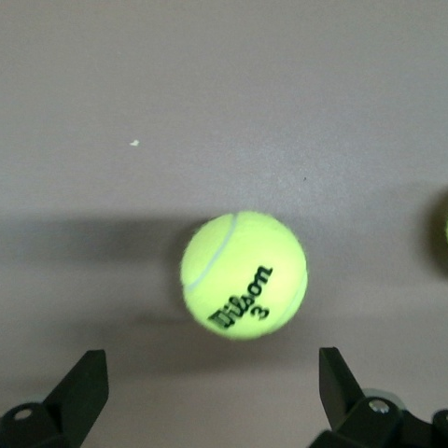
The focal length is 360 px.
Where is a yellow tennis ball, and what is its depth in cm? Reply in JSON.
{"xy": [245, 275], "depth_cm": 16.8}
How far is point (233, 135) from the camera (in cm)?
22.8
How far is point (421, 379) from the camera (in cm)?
23.8
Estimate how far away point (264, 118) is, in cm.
22.8
